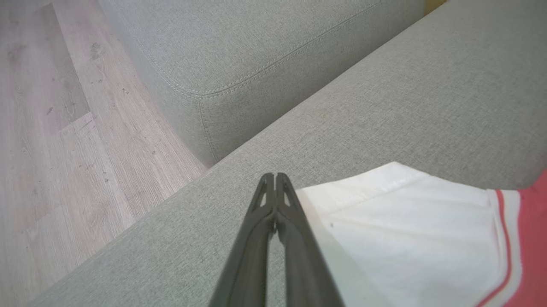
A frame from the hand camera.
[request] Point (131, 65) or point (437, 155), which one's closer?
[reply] point (437, 155)
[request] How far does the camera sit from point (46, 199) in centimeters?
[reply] ~62cm
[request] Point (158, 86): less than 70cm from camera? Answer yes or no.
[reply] yes
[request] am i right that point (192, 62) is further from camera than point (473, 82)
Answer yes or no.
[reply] yes
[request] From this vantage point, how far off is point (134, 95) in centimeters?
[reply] ~77cm
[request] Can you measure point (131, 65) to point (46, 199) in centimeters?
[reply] ~58cm
